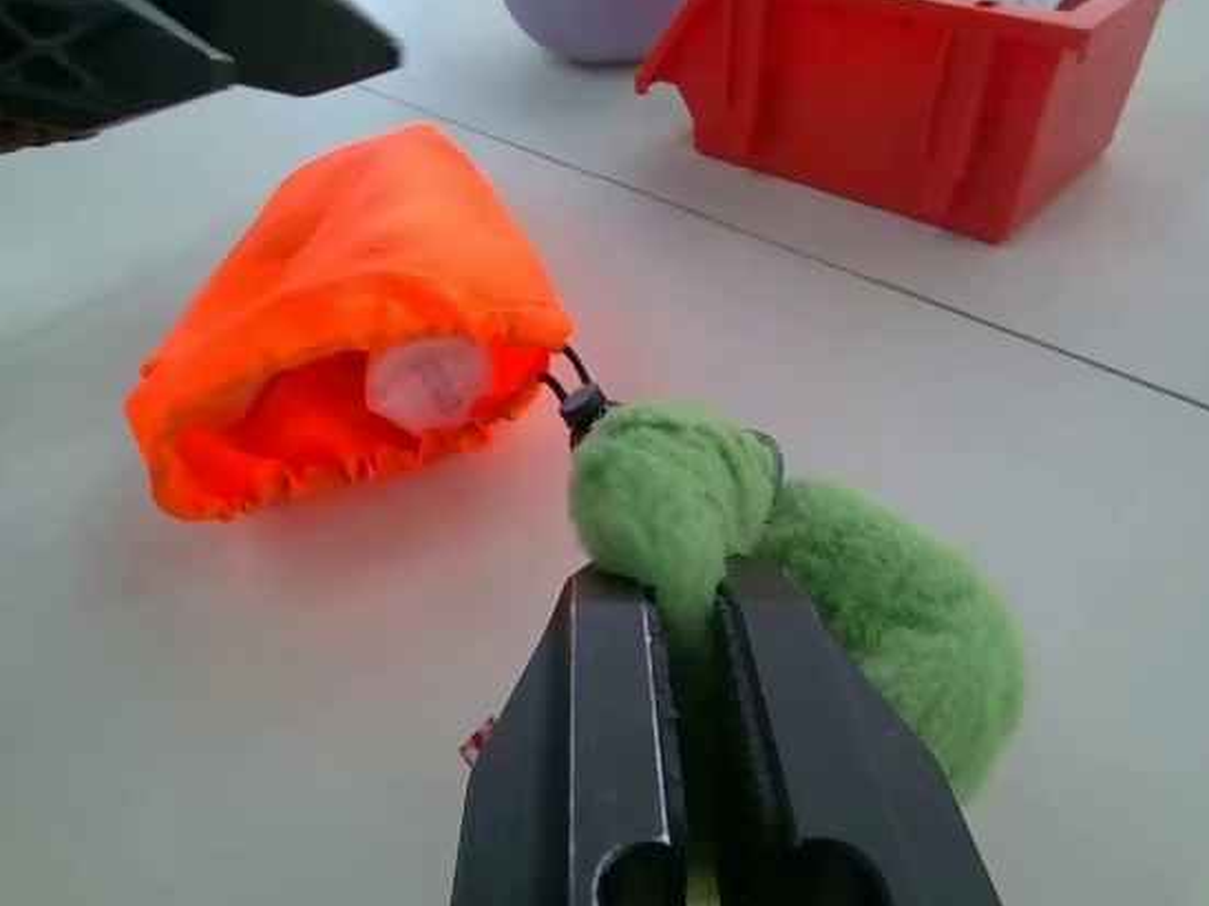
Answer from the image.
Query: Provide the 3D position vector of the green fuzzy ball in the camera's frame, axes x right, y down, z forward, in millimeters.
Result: (8, -3, 84)
